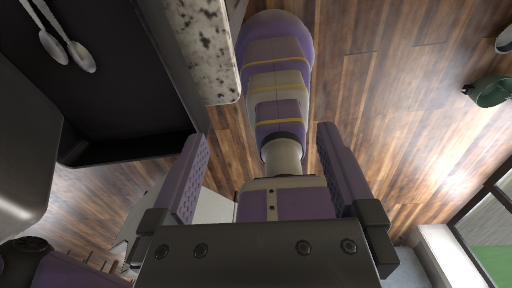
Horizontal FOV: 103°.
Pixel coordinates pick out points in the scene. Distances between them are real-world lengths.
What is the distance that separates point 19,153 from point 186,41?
22.8 centimetres

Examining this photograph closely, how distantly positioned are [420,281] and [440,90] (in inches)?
87.76

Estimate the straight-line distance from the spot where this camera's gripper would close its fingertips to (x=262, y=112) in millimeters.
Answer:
485

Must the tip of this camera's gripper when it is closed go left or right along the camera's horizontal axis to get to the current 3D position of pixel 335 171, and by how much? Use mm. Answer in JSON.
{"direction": "right", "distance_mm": 33}

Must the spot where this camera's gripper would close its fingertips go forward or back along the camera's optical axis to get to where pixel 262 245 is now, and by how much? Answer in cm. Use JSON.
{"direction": "back", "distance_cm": 6.7}

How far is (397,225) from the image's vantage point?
2.524 meters

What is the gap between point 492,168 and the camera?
5.897 feet

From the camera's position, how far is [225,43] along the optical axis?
0.298 m

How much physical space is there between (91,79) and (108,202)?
254.2 centimetres

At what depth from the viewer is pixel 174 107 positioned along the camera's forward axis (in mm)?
371

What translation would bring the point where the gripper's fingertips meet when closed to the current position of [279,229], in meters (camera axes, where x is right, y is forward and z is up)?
(0.005, -0.065, -0.031)

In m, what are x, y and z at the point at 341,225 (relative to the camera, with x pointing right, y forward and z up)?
(0.027, 0.064, -0.025)

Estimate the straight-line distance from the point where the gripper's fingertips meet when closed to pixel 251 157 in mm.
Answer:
1648

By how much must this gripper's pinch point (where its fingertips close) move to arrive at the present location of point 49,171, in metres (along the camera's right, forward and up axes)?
(-0.163, 0.029, -0.025)

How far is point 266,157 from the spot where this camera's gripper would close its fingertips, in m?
0.407

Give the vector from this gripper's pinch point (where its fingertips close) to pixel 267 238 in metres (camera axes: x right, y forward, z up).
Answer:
(0.001, -0.066, -0.034)

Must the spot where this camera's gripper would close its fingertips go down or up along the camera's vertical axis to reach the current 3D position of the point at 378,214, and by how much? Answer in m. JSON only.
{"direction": "down", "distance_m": 0.029}

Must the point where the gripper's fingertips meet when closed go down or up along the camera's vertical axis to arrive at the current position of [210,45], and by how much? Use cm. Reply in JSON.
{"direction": "up", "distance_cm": 14.0}

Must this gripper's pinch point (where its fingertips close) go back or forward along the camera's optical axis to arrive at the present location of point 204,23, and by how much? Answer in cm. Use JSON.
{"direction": "forward", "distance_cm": 15.1}

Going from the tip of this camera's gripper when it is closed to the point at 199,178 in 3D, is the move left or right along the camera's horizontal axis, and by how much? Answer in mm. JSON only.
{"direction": "left", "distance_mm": 34}
